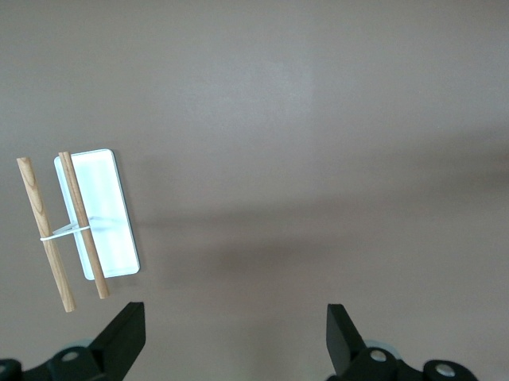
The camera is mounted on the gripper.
**Question:** Does the rack located at (88, 226) sit on the left-hand side of the gripper in this picture? (yes/no)
**Answer:** Yes

**Question:** Please tell me the depth of the rack located at (88, 226) as seen from the camera. (in cm)
**Answer:** Its depth is about 46.9 cm.

